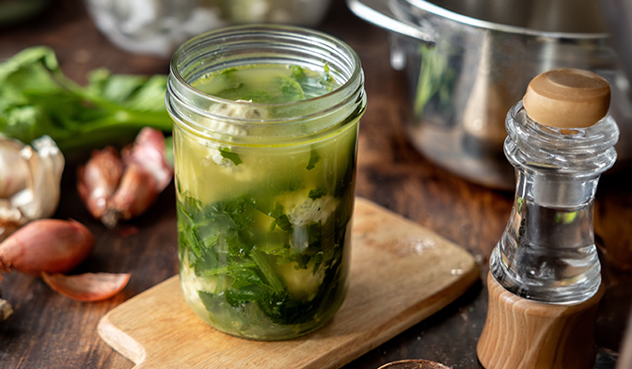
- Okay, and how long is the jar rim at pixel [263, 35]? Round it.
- I'd guess 8 cm.
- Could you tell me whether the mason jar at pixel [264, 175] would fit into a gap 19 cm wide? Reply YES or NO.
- YES
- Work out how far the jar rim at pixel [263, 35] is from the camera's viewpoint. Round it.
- Depth: 45 cm.
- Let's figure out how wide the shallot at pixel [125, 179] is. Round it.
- Roughly 4 cm.
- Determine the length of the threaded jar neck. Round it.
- That's around 8 cm.
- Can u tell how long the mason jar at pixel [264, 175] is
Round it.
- Roughly 13 cm.
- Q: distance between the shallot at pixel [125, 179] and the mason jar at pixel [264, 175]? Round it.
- approx 16 cm
